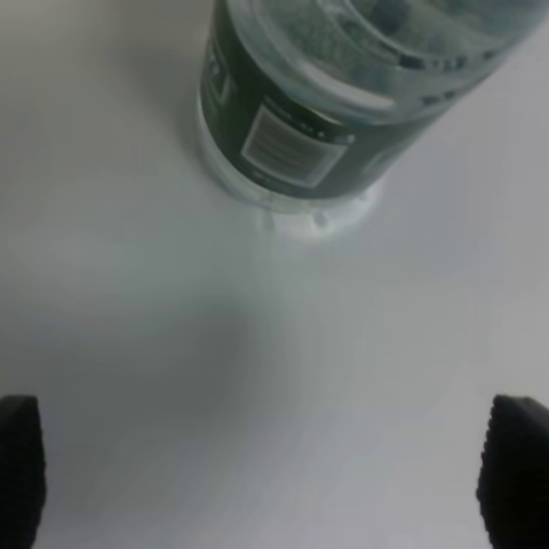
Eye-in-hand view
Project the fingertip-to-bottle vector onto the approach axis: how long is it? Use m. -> 0.033 m.
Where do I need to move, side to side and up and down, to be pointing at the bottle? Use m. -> 0.011 m to the right / 0.056 m up.
